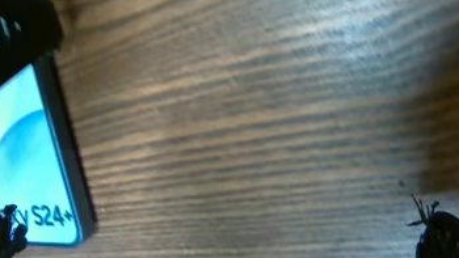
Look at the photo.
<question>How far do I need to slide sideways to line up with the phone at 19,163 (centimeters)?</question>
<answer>Probably 8.4 cm left.</answer>
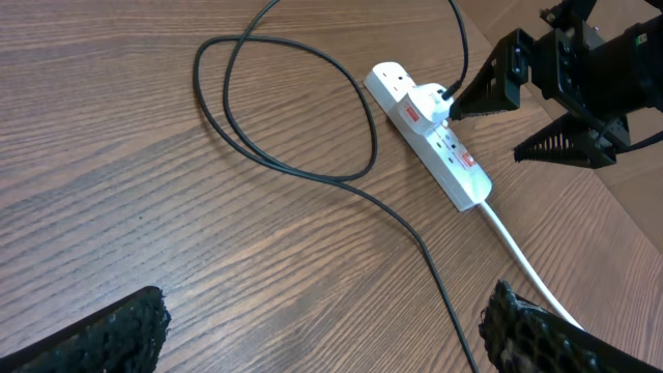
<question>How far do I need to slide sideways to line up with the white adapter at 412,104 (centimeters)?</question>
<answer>Probably 8.8 cm right.</answer>
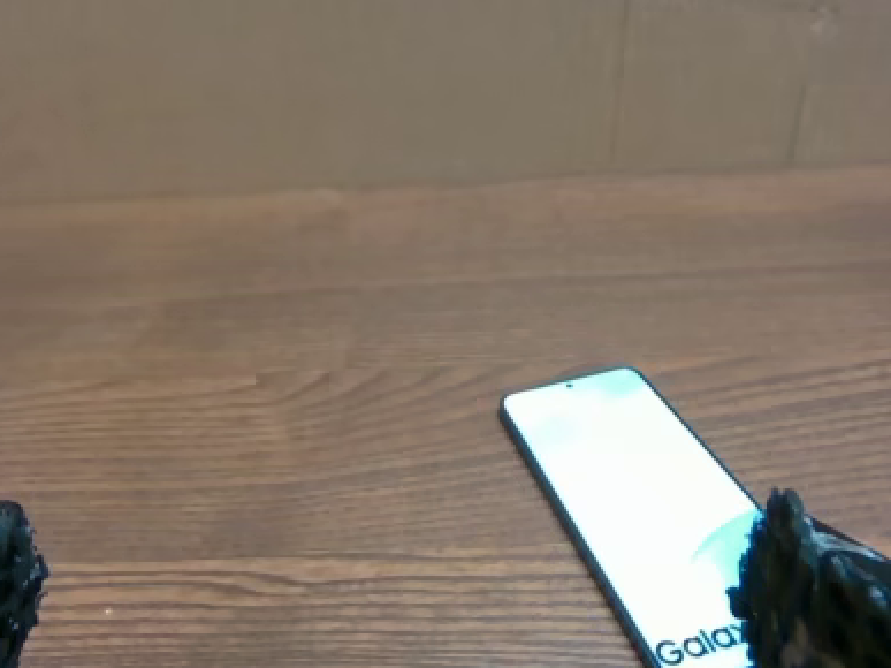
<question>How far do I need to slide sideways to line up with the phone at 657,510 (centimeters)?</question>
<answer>Probably 10.1 cm right.</answer>
